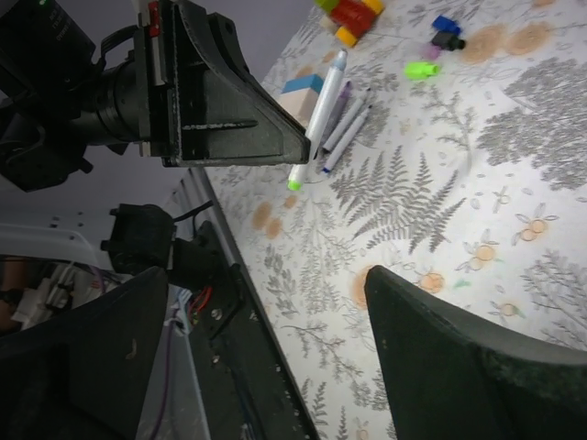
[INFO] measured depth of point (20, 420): 5.9 cm.
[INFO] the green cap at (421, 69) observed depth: 39.2 cm.
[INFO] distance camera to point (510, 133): 31.0 cm.
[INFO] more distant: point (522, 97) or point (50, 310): Point (50, 310).
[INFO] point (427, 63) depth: 39.1 cm.
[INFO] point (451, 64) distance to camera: 38.1 cm.
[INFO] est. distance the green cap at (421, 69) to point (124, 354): 38.2 cm.
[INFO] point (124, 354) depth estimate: 10.0 cm.
